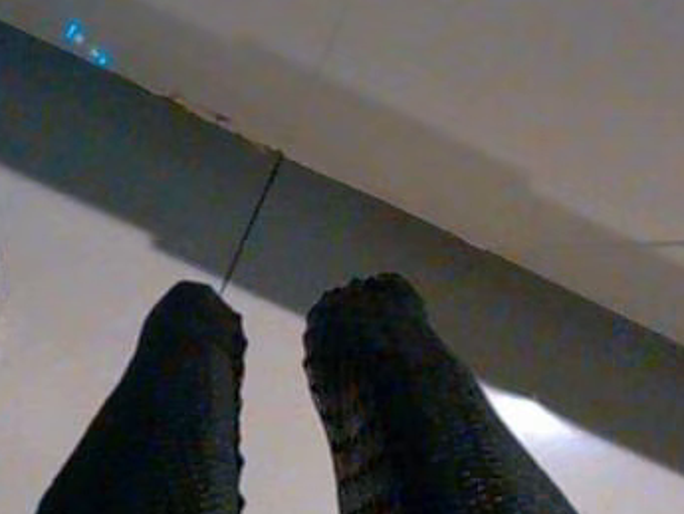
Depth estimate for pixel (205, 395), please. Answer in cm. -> 7.1 cm
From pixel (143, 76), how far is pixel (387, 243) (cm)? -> 23.5 cm
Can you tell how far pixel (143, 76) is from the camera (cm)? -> 52.8 cm
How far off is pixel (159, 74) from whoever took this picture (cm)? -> 50.7 cm
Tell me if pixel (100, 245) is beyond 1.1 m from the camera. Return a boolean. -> False
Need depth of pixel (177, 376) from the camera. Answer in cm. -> 7.2 cm
